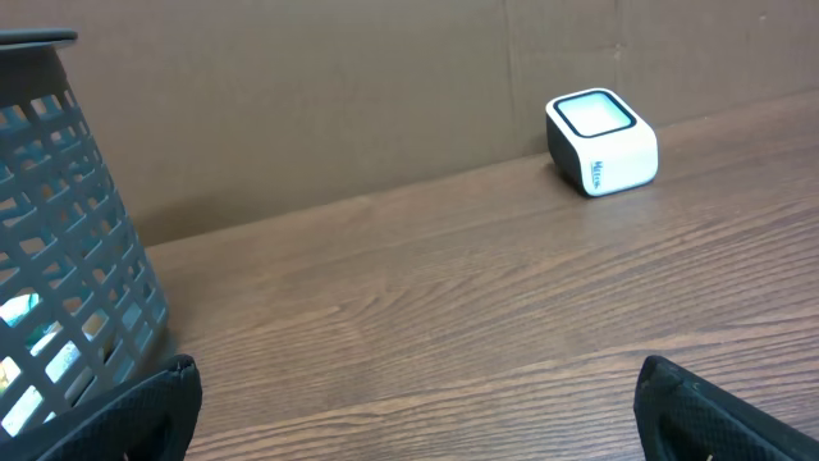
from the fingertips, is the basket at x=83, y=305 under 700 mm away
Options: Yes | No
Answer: Yes
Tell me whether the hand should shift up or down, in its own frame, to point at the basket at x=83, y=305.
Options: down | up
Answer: down
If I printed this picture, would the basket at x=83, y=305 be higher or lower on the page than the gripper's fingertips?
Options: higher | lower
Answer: higher
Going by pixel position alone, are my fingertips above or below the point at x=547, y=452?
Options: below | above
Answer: above
